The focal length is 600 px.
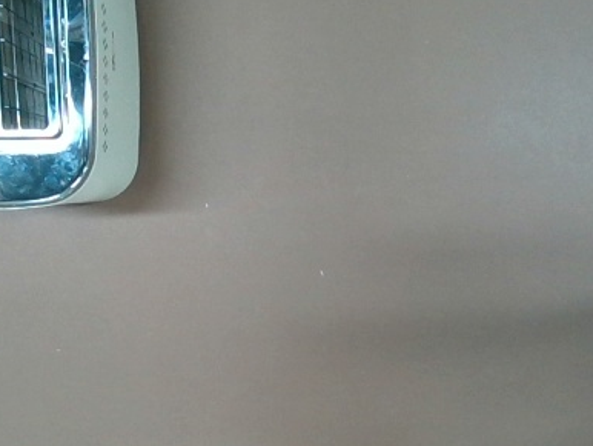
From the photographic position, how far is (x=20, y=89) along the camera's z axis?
0.470 metres

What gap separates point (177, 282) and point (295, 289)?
125 millimetres

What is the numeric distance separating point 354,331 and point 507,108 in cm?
27.4

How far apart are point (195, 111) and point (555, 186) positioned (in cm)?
37.4

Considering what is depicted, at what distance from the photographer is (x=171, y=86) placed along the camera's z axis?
0.610 m

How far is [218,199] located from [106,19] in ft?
0.678

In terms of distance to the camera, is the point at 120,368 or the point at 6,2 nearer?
the point at 6,2

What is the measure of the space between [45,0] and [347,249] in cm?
35.8

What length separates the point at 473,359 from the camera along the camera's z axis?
0.636 meters

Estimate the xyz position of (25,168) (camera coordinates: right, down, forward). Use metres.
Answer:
(-0.206, -0.042, 0.443)

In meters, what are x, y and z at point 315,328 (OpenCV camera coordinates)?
(0.020, 0.112, 0.628)

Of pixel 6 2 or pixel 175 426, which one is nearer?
pixel 6 2

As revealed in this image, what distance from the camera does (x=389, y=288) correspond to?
629mm

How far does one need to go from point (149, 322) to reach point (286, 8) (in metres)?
0.350

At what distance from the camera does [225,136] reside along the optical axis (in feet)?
2.016

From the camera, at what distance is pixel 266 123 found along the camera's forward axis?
2.018ft

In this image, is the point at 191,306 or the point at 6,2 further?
the point at 191,306

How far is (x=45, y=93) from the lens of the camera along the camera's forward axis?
19.32 inches

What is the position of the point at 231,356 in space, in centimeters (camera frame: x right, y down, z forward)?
(-7.0, 14.3, 62.7)

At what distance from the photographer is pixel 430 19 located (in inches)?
24.24

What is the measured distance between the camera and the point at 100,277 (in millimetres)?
618
